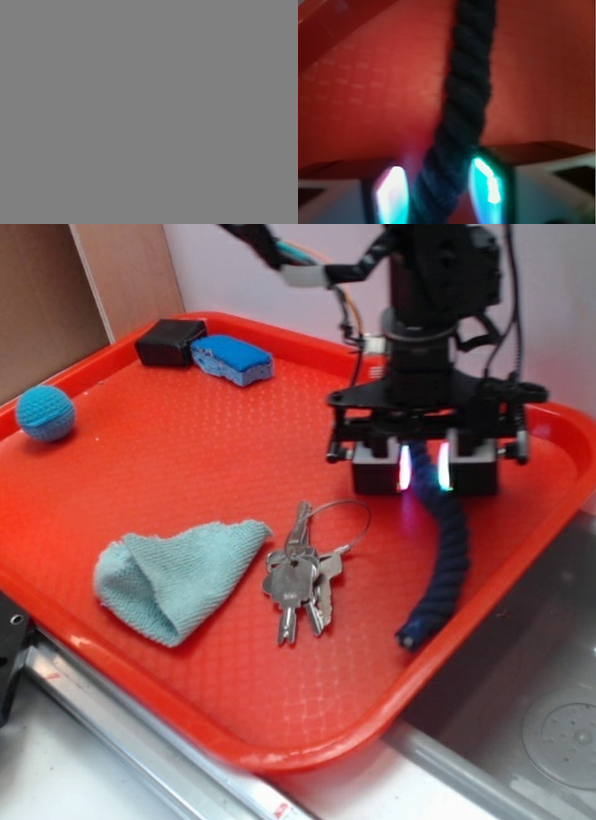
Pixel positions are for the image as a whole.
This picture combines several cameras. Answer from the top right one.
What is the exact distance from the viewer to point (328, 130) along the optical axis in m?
0.066

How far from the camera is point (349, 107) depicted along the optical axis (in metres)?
0.068

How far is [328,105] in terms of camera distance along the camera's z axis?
67 mm

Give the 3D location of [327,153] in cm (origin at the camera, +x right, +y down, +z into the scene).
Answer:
(-5.1, 1.8, 6.6)

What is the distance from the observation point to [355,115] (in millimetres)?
68

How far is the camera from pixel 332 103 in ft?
0.220

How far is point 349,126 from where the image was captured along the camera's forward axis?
0.067m

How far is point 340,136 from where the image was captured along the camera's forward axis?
0.219 feet

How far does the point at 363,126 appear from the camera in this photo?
0.223 ft

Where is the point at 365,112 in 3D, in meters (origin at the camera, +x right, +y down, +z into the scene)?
(-0.033, -0.001, 0.068)

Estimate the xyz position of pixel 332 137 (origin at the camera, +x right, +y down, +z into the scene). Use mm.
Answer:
(-48, 11, 66)

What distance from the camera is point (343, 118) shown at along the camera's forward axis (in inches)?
2.65
